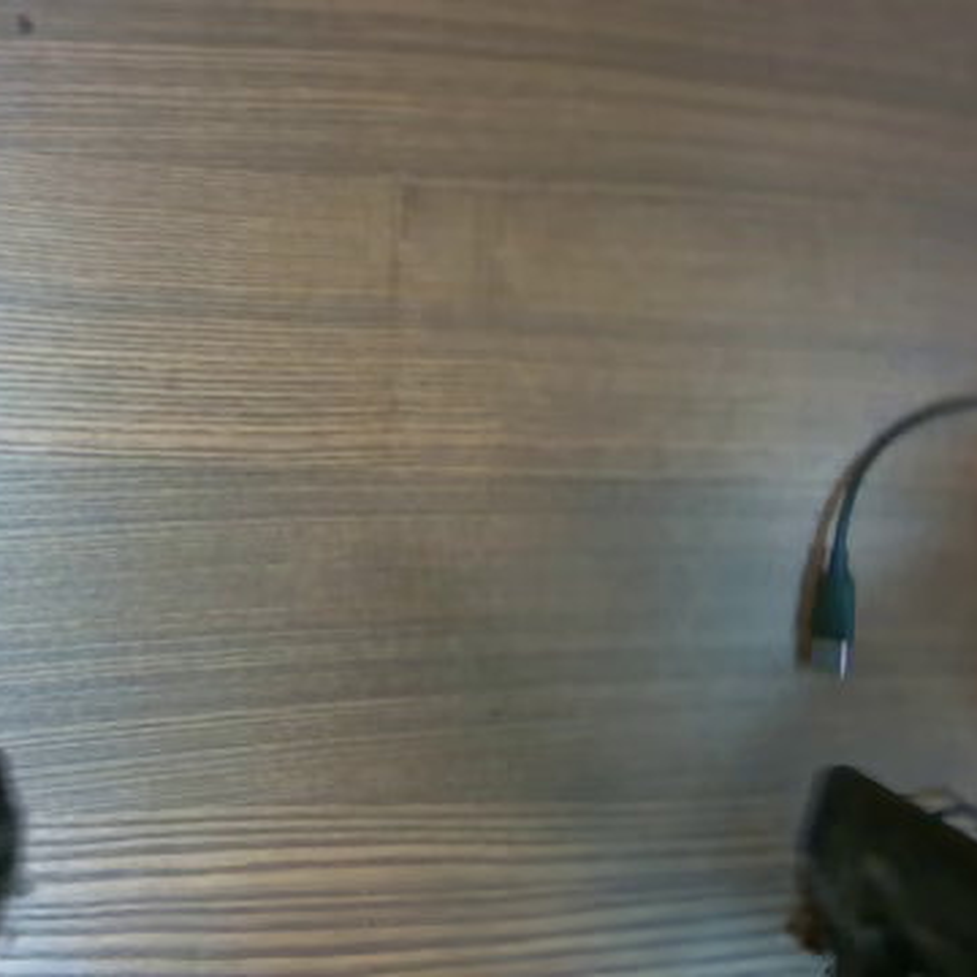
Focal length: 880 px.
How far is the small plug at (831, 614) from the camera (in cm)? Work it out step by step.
Real span ≈ 4.5 cm
Endpoints: (831, 563), (831, 674)
Span in pixels = 674 - 563 = 111 px
Depth = focal length * real span / span in pixels = 880 * 4.5 / 111 = 35.7 cm
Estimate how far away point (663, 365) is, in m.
0.335
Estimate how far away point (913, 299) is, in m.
0.359
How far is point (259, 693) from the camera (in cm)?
30.5
